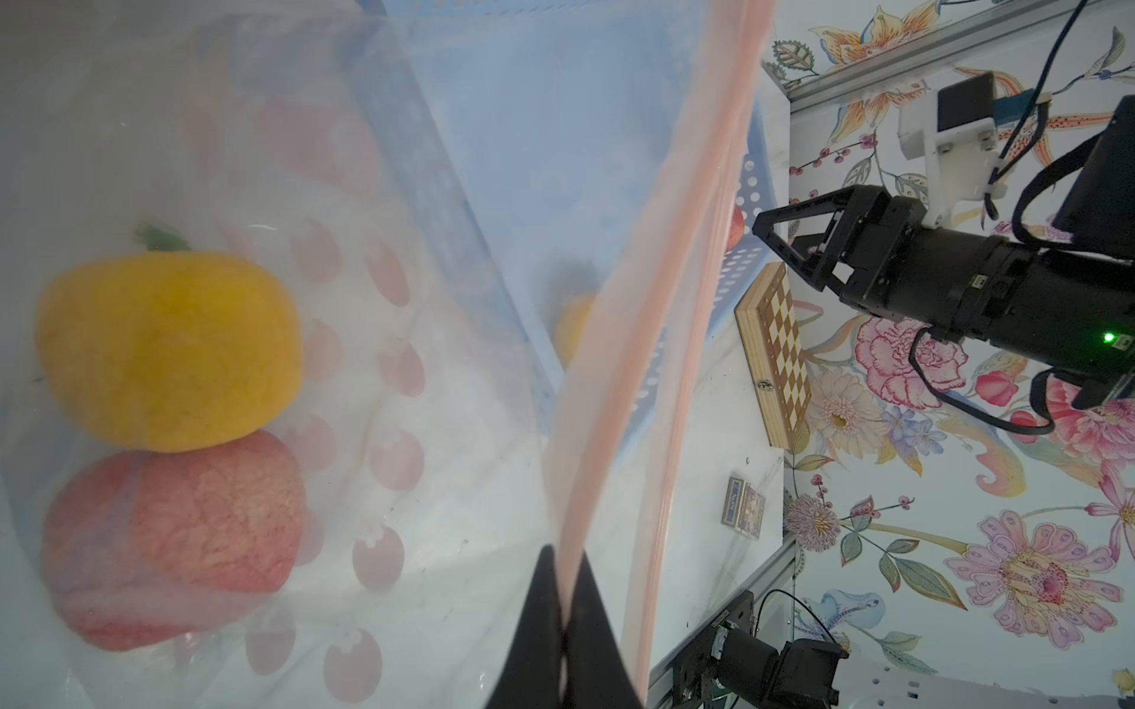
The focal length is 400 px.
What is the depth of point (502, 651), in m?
0.276
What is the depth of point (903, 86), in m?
0.618
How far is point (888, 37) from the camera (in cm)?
59.2
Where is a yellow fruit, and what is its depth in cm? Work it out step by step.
Location: (167, 335)
Edge pixels: (154, 253), (186, 450)
Apparent size = √((186 - 154)² + (450 - 253)²) = 200 px
True size ≈ 6.6 cm
Distance from the camera = focal length · true size / apparent size = 400 · 6.6 / 200 = 13.2 cm
